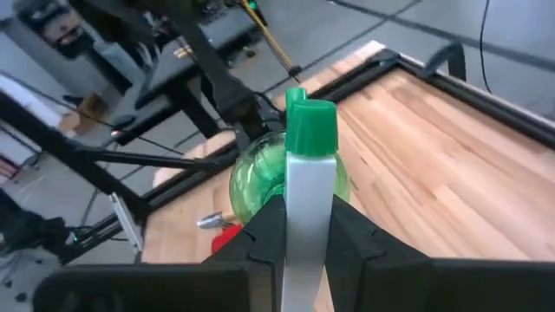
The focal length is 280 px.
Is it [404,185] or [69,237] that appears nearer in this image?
[404,185]

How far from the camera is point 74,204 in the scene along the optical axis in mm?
3110

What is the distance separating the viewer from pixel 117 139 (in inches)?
43.29

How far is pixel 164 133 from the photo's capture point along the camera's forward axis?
326.2 centimetres

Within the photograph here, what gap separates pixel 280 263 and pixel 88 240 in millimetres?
870

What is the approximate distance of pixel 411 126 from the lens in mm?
518

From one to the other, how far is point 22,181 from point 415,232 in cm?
622.7

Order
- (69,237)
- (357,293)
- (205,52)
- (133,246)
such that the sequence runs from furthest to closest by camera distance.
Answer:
(69,237)
(133,246)
(205,52)
(357,293)

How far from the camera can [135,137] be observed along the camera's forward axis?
1.111 m

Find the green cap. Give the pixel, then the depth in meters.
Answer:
(310, 126), 0.082 meters

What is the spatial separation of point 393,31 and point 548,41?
3.682 feet

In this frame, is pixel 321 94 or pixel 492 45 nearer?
pixel 321 94

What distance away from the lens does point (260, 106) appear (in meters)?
0.676

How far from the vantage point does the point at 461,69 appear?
56.6 cm

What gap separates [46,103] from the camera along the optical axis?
4.798 meters

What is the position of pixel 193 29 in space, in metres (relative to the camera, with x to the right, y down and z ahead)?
(-0.155, -0.245, 0.532)

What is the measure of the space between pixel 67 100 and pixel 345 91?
19.835 ft

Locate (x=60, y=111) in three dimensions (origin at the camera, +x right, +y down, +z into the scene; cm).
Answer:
(-383.6, -84.1, 496.5)
